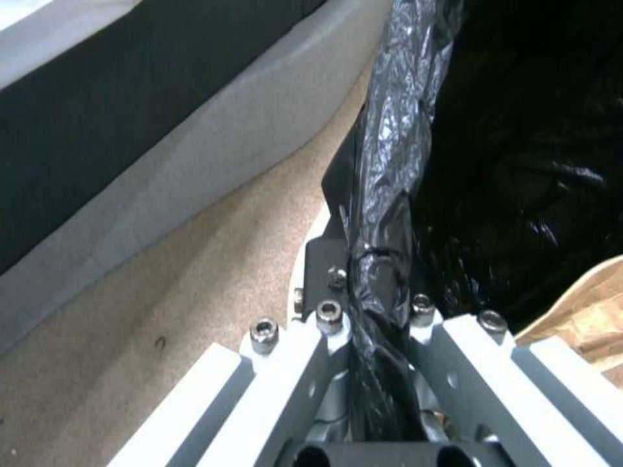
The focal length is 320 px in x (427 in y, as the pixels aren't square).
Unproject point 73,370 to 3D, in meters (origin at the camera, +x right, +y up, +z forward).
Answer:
(-0.339, -0.140, 0.440)

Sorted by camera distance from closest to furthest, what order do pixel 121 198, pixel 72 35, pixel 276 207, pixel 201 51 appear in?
pixel 72 35
pixel 201 51
pixel 121 198
pixel 276 207

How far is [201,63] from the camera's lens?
389 mm

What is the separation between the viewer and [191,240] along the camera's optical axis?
0.540 m

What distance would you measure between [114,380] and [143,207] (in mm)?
192

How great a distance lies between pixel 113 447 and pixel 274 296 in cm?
25.8

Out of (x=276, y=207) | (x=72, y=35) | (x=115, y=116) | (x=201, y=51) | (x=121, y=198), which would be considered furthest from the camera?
(x=276, y=207)

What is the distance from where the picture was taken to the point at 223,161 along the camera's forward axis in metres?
0.527

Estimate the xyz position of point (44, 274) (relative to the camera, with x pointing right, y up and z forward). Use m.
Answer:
(-0.371, -0.035, 0.428)

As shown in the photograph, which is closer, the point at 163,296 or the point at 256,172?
the point at 163,296

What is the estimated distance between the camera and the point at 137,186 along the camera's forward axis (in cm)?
45.1

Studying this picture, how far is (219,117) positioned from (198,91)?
63 millimetres

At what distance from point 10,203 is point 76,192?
0.055m

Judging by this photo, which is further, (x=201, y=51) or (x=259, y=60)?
(x=259, y=60)

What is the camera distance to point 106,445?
39.8cm

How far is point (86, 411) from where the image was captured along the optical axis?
41.6 cm

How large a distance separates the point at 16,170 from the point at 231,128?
10.89 inches

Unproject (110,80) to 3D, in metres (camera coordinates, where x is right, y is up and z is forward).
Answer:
(-0.198, 0.118, 0.303)

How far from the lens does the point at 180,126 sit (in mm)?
436

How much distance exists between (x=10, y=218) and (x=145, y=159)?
0.172 meters

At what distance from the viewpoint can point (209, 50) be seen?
0.391m

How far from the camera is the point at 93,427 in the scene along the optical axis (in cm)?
40.7
